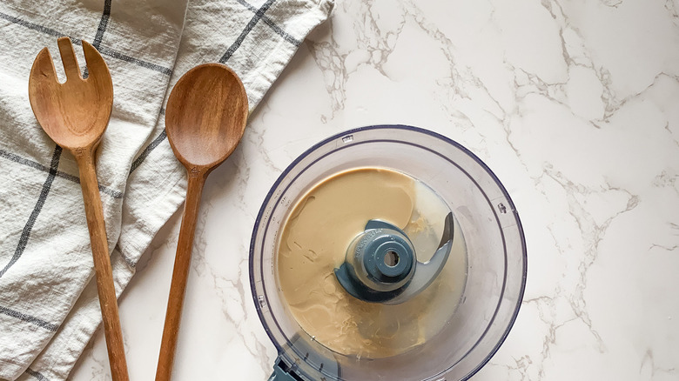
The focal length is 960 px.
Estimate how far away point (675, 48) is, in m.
0.83
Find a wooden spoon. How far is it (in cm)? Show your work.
Pixel: (200, 152)
Edges: (161, 379), (216, 63)
Apparent size = √((216 − 161)² + (379 − 63)²) = 321 px
True size ≈ 26.3 cm
Depth = focal length × true size ÷ apparent size = 960 × 26.3 ÷ 321 = 78.7 cm
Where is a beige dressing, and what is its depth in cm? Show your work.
Pixel: (327, 251)
Edges: (346, 171), (383, 356)
Apparent size = √((383 − 346)² + (356 − 171)²) = 189 px
True size ≈ 14.5 cm
Depth = focal length × true size ÷ apparent size = 960 × 14.5 ÷ 189 = 73.7 cm
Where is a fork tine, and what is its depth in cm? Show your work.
Pixel: (69, 58)
Edges: (62, 37), (74, 77)
Apparent size = √((74 − 62)² + (77 − 37)²) = 42 px
True size ≈ 3.4 cm
Depth = focal length × true size ÷ apparent size = 960 × 3.4 ÷ 42 = 77.7 cm
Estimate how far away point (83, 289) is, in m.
0.78
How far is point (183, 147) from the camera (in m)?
0.78
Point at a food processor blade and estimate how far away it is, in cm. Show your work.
Pixel: (390, 264)
Edges: (335, 276), (450, 249)
Apparent size = √((450 − 335)² + (276 − 249)²) = 118 px
True size ≈ 8.7 cm
Depth = focal length × true size ÷ apparent size = 960 × 8.7 ÷ 118 = 70.8 cm
